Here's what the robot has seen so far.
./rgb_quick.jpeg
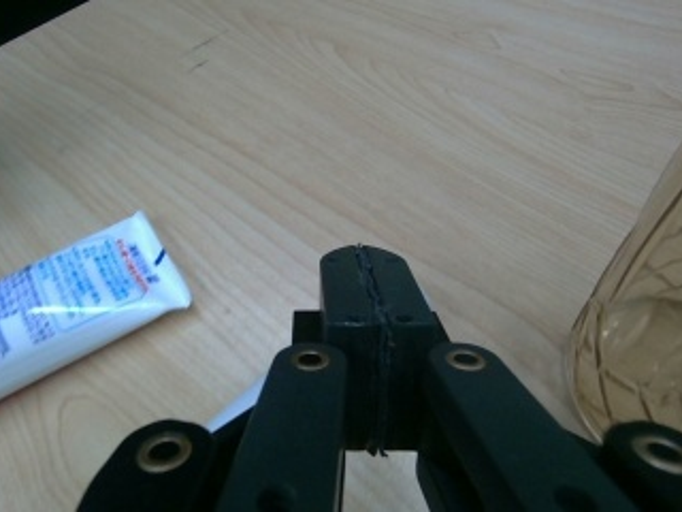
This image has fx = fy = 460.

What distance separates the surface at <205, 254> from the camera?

8.0 in.

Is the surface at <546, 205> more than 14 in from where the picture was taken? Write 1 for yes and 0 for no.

0

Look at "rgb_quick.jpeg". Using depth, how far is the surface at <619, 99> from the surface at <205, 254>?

8.5 in.

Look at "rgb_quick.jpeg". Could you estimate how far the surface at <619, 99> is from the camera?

9.3 in.

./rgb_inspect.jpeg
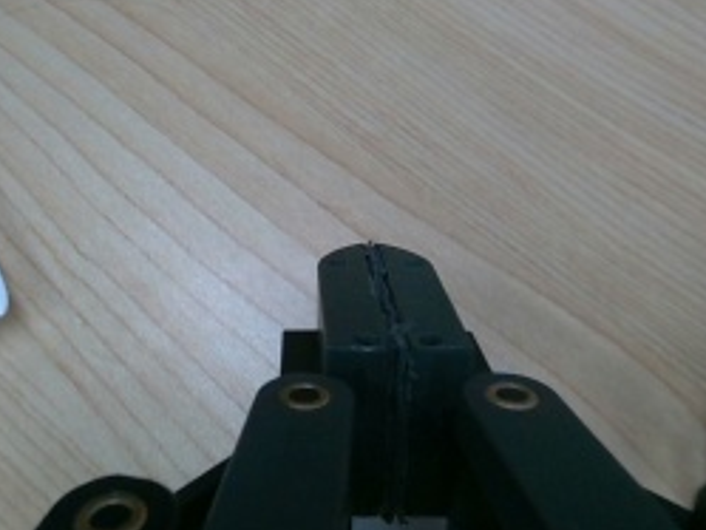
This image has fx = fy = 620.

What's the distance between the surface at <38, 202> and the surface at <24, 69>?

1.8 in.

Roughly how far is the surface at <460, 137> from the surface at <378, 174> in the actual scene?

0.9 in.

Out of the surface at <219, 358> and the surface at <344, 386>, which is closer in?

The surface at <344, 386>.

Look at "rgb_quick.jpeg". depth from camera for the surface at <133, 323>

6.9 in.

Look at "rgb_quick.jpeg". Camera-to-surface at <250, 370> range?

6.7 in.

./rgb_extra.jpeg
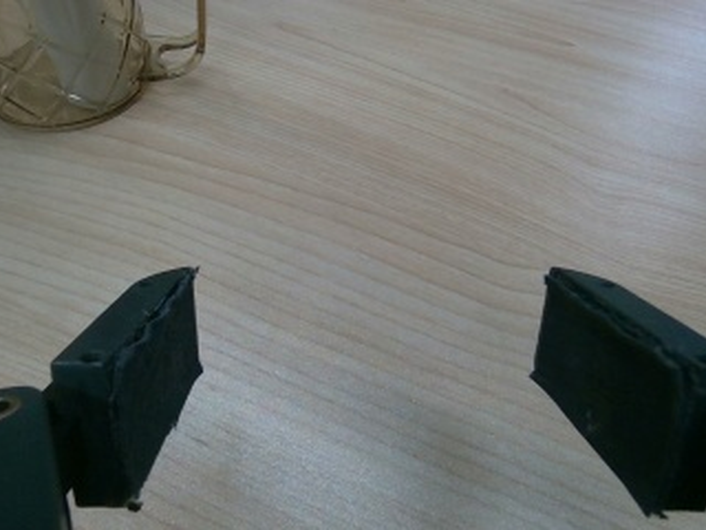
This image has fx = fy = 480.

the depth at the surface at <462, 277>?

6.4 in.

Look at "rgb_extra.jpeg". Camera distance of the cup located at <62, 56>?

6.4 in.

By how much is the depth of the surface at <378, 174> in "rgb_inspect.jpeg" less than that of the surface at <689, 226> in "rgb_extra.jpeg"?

1.5 in.

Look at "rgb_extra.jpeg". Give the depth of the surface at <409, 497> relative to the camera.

4.8 in.

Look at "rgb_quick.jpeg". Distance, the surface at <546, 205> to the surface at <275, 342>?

5.0 in.

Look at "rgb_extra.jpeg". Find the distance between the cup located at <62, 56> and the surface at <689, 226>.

9.3 in.

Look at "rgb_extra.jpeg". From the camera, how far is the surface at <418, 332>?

5.8 in.

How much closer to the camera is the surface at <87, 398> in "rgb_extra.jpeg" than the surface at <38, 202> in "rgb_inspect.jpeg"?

3.2 in.

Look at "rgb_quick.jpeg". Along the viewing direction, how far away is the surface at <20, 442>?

6.4 in.

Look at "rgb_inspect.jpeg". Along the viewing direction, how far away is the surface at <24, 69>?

6.4 in.

